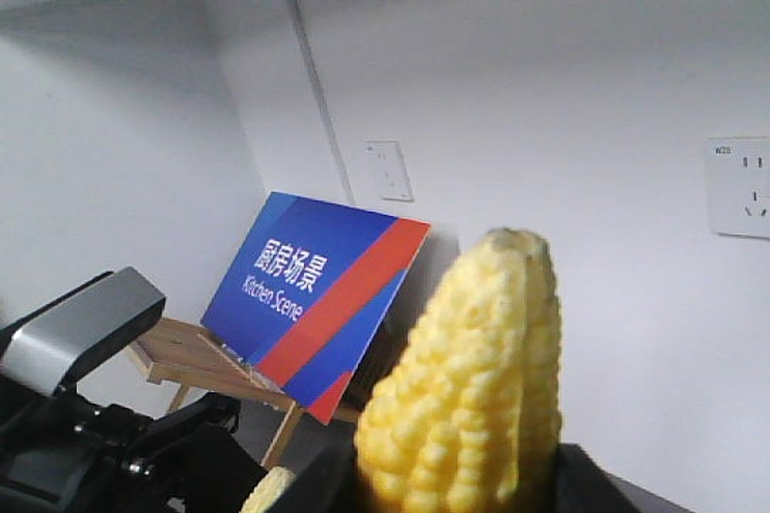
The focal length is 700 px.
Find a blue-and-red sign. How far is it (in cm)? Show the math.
Location: (301, 301)
Opposite edges: (262, 375), (350, 207)
Size in the image = √((350 - 262)² + (375 - 207)²) = 190 px
Actual size ≈ 29.2 cm
Distance from the camera = focal length · actual size / size in the image = 700 · 29.2 / 190 = 107.6 cm
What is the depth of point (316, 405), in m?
0.932
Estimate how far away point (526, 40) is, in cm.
71.5
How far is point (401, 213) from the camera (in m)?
1.044
